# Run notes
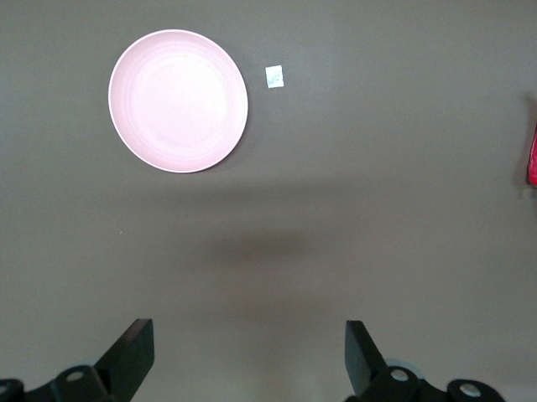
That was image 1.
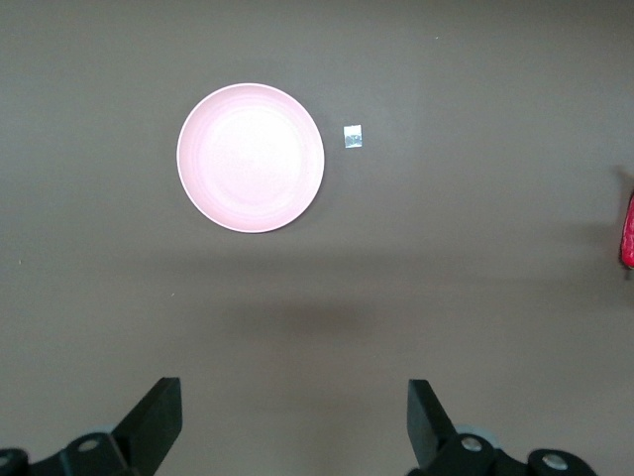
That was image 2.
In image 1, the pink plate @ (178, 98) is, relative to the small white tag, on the left.
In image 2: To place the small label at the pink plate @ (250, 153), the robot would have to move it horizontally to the left in the image.
